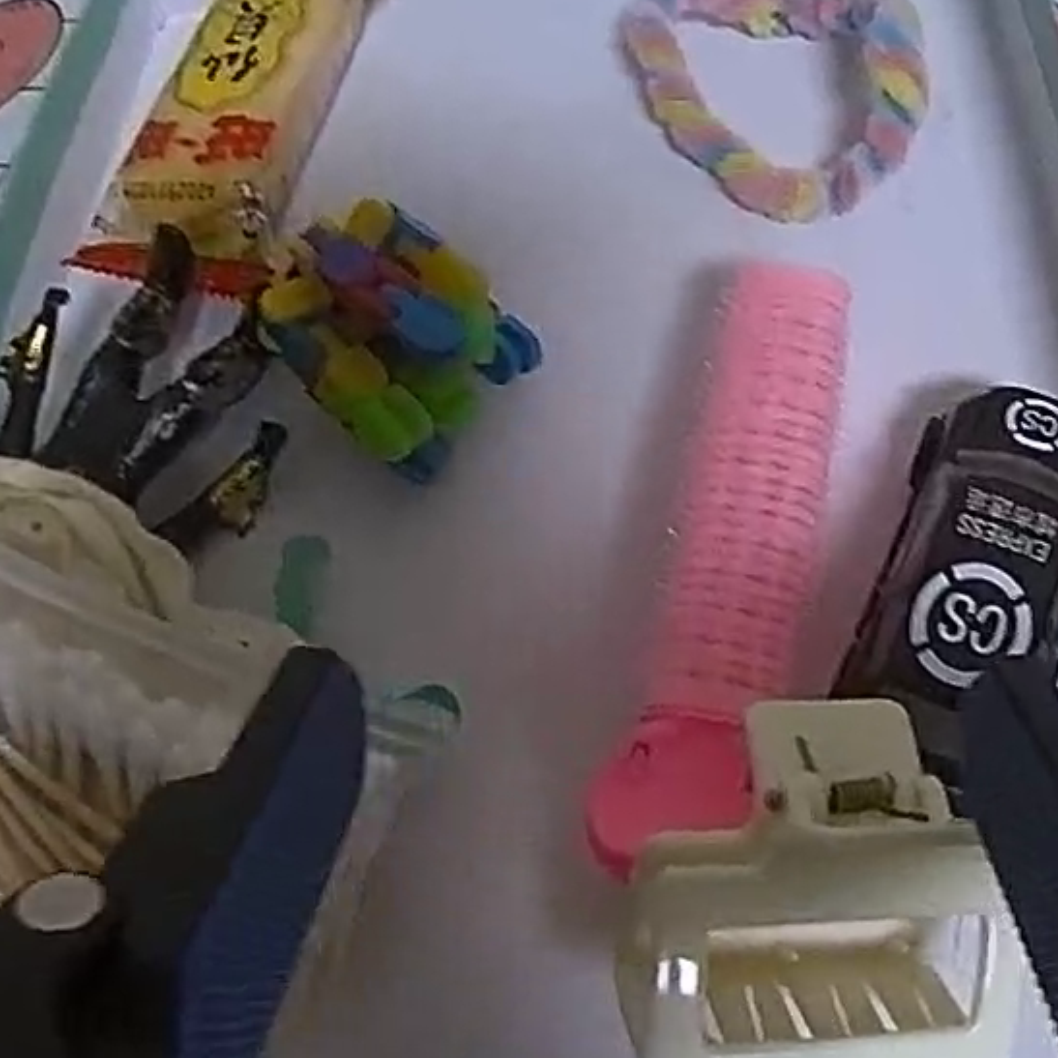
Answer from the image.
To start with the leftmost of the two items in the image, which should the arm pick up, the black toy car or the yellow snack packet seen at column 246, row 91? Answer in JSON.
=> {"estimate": "the yellow snack packet"}
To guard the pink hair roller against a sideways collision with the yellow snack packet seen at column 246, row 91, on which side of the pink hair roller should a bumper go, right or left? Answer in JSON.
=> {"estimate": "left"}
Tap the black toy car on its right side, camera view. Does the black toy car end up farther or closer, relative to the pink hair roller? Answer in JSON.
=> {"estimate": "closer"}
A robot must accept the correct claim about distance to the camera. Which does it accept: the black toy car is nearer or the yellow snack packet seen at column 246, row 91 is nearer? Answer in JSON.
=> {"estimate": "the black toy car is nearer"}
